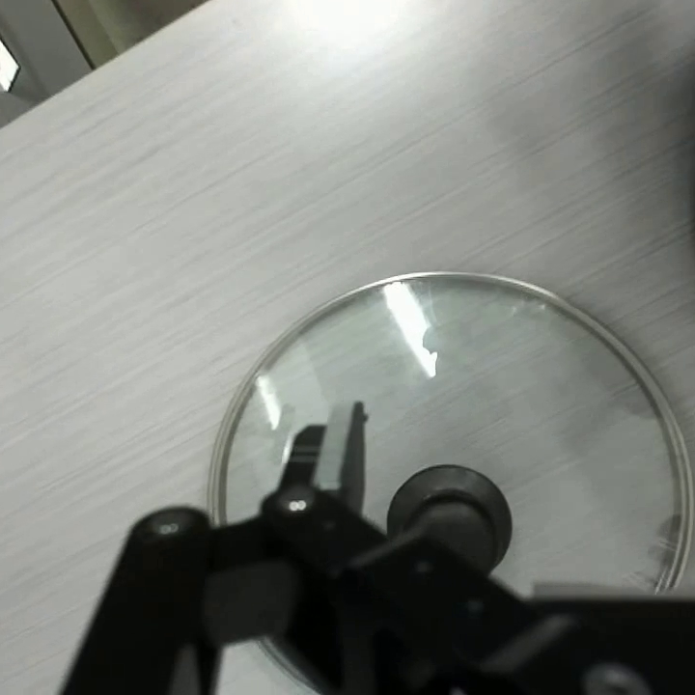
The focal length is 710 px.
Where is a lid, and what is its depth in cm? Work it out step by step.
Location: (504, 392)
Edges: (251, 374), (691, 478)
Span in the image = √((691 - 251)² + (478 - 374)²) = 452 px
True span ≈ 23.3 cm
Depth = focal length × true span / span in the image = 710 × 23.3 / 452 = 36.6 cm
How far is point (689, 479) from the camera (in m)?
0.355
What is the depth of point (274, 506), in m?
0.114
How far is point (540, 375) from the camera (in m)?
0.365
